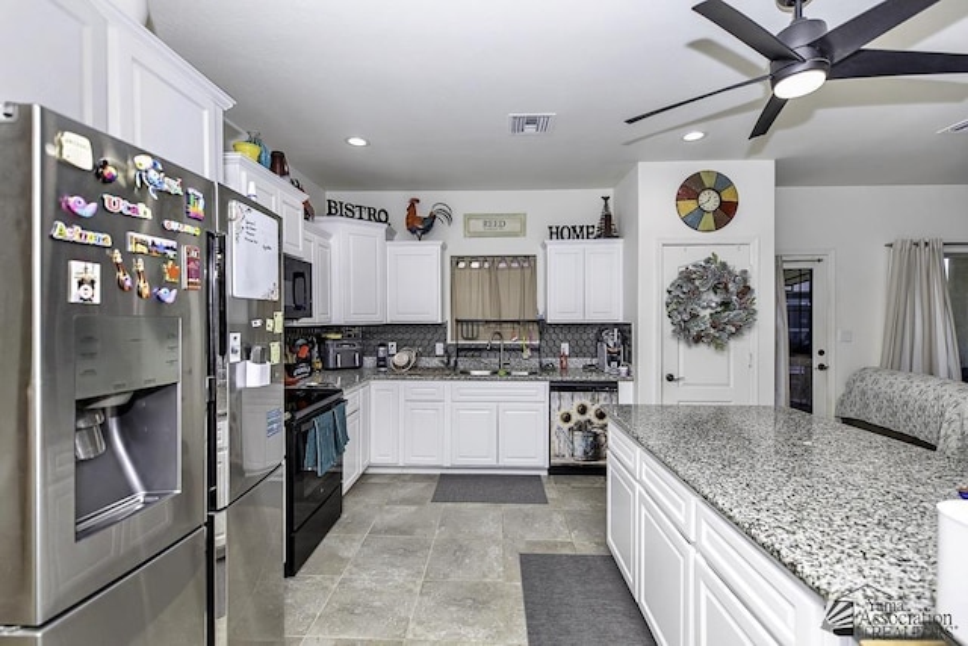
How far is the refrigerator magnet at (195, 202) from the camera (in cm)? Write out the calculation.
Endpoints: (195, 188), (195, 219)
Actual size ≈ 8.9 cm
Apparent size = 219 - 188 = 31 px
Focal length ≈ 450 px
Distance = focal length × actual size / apparent size = 450 × 8.9 / 31 = 129.2 cm
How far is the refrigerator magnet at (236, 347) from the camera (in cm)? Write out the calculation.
Endpoints: (235, 331), (235, 363)
Actual size ≈ 10.4 cm
Apparent size = 363 - 331 = 32 px
Distance = focal length × actual size / apparent size = 450 × 10.4 / 32 = 146.2 cm
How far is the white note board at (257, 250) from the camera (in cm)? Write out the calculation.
Endpoints: (253, 207), (252, 299)
Actual size ≈ 33.3 cm
Apparent size = √((253 - 252)² + (299 - 207)²) = 92 px
Distance = focal length × actual size / apparent size = 450 × 33.3 / 92 = 162.9 cm
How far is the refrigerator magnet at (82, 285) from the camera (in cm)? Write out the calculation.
Endpoints: (84, 261), (84, 304)
Actual size ≈ 9.2 cm
Apparent size = 304 - 261 = 43 px
Distance = focal length × actual size / apparent size = 450 × 9.2 / 43 = 96.3 cm
